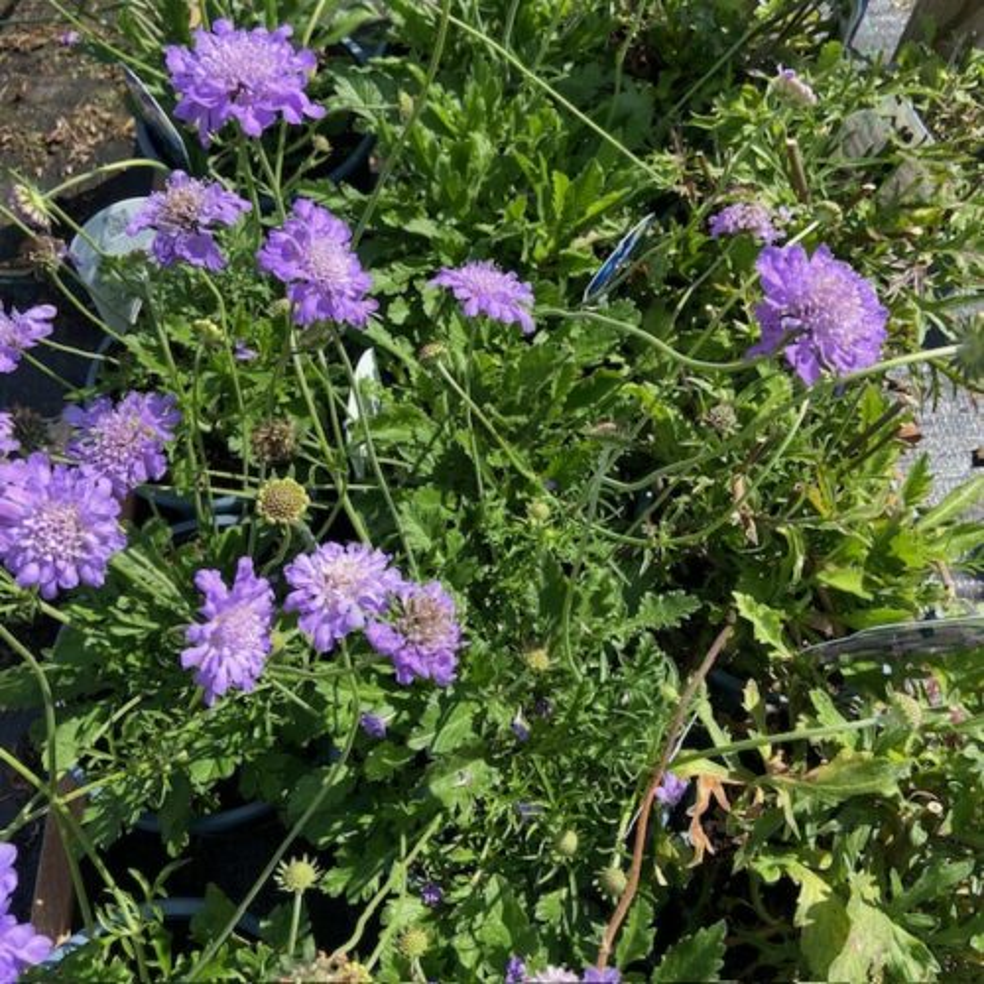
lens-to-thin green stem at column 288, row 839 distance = 0.570 meters.
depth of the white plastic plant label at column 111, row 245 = 0.854 meters.
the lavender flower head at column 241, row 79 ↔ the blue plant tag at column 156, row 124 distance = 0.268 meters.
